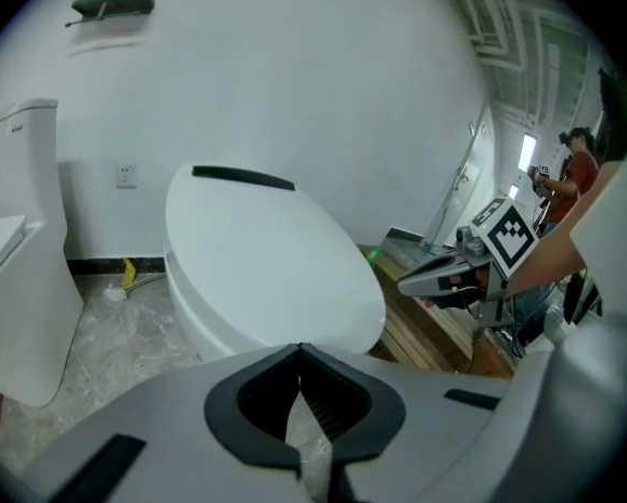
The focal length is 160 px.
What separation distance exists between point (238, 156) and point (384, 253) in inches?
47.29

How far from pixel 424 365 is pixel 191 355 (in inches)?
36.93

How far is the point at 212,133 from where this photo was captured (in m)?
0.45

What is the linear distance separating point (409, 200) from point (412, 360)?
1.16m

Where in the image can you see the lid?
(269, 254)

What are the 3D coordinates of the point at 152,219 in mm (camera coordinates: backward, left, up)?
(-475, 633, 136)

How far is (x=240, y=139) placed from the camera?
0.51 meters

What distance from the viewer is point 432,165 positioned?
3.757 feet

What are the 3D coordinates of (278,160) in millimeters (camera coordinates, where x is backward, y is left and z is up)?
(-623, 140, 379)

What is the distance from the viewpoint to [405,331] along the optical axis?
723 mm

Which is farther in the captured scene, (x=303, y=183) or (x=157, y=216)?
(x=303, y=183)

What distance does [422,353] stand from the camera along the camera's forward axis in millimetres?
630

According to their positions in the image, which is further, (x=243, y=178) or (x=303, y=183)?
(x=303, y=183)

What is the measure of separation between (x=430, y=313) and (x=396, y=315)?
0.614ft

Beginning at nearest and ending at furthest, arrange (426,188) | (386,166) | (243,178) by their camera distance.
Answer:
(243,178) → (386,166) → (426,188)

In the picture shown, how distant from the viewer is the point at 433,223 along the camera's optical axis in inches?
69.31

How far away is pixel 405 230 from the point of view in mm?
1486

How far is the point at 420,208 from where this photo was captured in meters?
1.41
